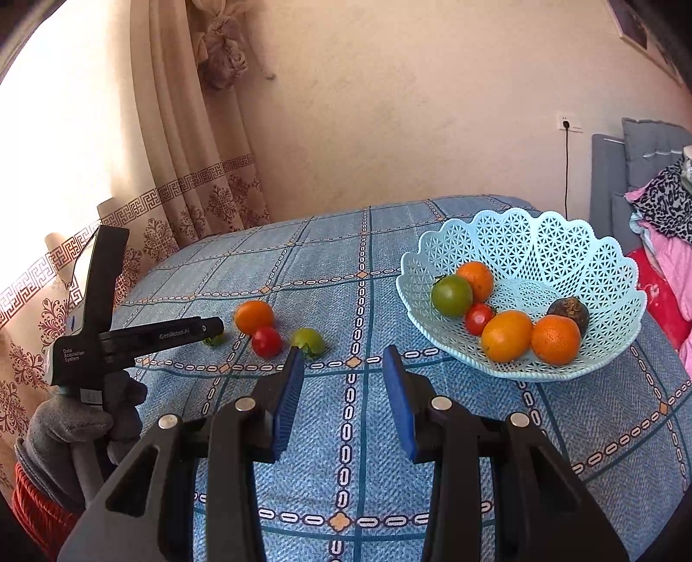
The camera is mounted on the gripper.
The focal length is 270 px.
- Need depth of the pale blue lattice basket at (x=562, y=242) from the camera. Write numbers in words.
- eight inches
- What's the camera's distance to the surface at (x=171, y=405)? Write numbers in words.
- eight inches
- i need the depth for the surface at (x=297, y=97)
Write numbers in words.
- thirty-seven inches
